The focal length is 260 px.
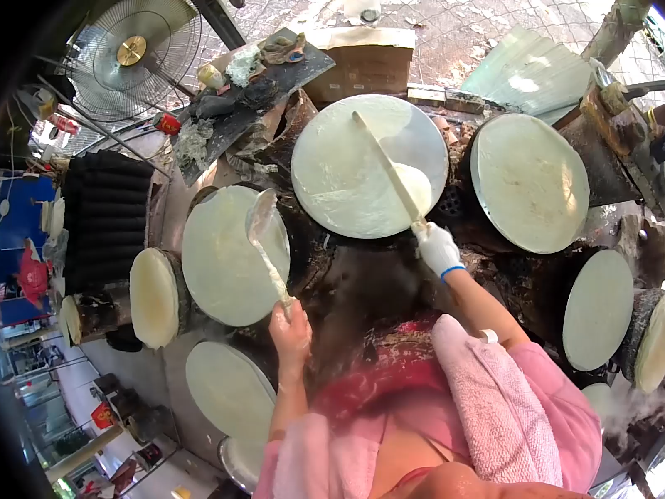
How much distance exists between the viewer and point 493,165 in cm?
52.1

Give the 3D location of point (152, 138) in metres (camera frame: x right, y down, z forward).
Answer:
(-1.756, -1.078, 1.829)

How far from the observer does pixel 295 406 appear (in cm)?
38.1

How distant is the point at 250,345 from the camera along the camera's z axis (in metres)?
0.748

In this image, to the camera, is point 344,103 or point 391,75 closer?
point 344,103

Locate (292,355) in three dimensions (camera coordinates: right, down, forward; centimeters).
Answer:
(-6.8, 17.2, 38.9)

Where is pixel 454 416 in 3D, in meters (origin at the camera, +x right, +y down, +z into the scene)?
(0.120, 0.170, 0.197)

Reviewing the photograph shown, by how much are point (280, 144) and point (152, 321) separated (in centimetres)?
78.6

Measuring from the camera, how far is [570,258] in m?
0.545

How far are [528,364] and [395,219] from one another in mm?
430

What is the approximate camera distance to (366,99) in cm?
60.2

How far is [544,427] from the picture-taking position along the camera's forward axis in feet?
0.418

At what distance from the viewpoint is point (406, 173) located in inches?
21.51

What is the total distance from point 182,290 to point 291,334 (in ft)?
2.114

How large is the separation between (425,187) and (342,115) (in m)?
0.284

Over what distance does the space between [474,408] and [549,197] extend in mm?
595

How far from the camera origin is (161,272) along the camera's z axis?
2.455 ft

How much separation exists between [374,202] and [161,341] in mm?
890

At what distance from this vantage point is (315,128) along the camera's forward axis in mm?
625
